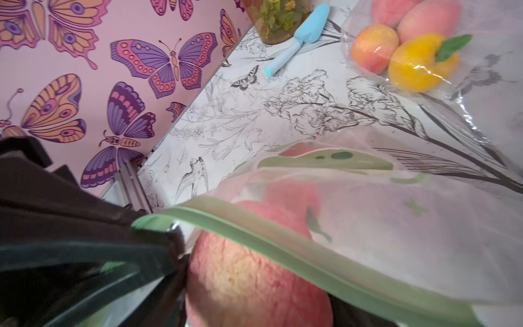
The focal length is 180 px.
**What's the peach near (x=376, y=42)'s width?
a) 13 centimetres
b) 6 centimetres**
b

